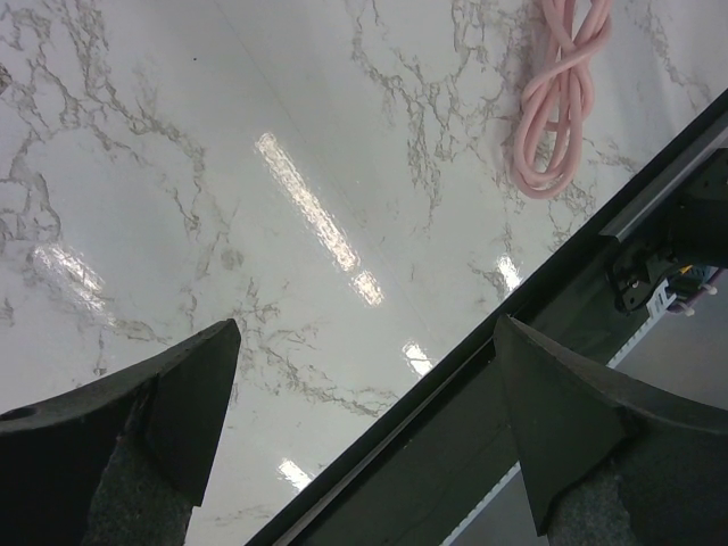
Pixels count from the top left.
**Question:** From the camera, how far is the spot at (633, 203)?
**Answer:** about 0.430 m

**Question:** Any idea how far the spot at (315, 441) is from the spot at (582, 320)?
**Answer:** about 0.272 m

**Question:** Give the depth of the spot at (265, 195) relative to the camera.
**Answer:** about 0.267 m

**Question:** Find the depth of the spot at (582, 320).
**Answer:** about 0.420 m

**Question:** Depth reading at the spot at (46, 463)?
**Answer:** about 0.062 m

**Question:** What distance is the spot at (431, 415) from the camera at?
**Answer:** about 0.365 m

